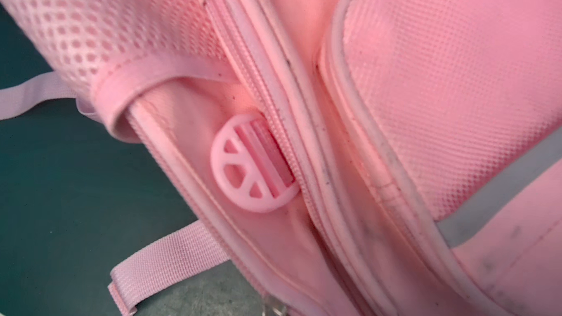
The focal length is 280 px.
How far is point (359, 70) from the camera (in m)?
0.09
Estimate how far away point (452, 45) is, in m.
0.10
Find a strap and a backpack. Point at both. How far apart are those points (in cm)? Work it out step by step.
Strap: at (187, 251), depth ≈ 18.9 cm
Backpack: at (400, 123), depth ≈ 9.5 cm
Gap across the image ≈ 11.7 cm
Depth gap = 18.9 - 9.5 = 9.4 cm
Total distance = √(gap across the image² + depth gap²) = √(11.7² + 9.4²) = 15.0 cm
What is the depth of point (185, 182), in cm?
7.6
